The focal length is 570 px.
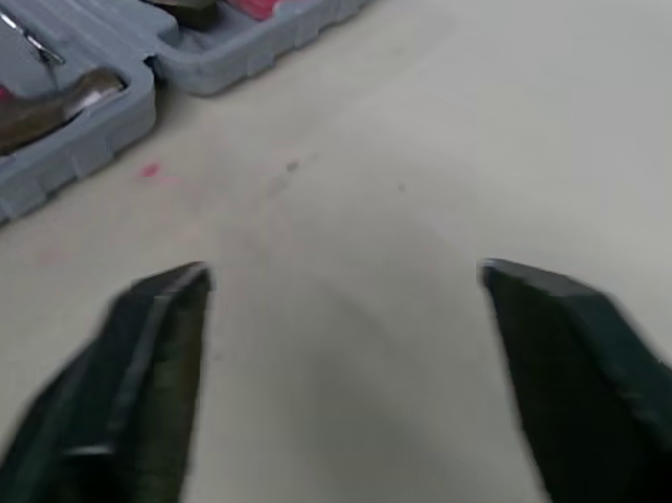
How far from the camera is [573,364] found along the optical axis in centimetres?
7.3

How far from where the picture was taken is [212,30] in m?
0.228

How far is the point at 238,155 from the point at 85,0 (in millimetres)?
97

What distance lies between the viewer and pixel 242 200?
0.187m

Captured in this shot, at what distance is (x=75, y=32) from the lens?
0.207m

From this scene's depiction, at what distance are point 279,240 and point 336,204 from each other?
2.4 centimetres

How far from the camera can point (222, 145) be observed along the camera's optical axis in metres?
0.201

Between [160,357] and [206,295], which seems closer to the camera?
[160,357]

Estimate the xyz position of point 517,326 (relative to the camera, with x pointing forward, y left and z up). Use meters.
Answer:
(0.091, -0.028, -0.012)

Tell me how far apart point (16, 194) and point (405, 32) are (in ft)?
0.570

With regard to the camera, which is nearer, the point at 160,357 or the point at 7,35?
the point at 160,357

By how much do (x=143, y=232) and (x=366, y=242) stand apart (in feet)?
0.235

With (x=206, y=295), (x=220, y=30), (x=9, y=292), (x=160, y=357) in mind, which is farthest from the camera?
(x=220, y=30)

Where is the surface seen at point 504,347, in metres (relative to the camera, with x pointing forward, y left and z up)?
(0.096, -0.028, -0.016)

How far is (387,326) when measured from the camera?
0.522ft

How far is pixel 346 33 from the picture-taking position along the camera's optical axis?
0.247 meters

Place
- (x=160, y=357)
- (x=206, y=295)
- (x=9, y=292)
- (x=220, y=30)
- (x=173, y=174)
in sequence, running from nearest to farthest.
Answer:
(x=160, y=357) < (x=206, y=295) < (x=9, y=292) < (x=173, y=174) < (x=220, y=30)

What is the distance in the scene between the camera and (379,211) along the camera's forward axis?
18.8 cm

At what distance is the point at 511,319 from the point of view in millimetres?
93

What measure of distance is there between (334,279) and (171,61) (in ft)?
0.342

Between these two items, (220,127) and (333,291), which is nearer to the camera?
(333,291)

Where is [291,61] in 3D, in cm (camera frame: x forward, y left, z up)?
(23.2, 1.9, 7.9)

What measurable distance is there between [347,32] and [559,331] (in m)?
0.204
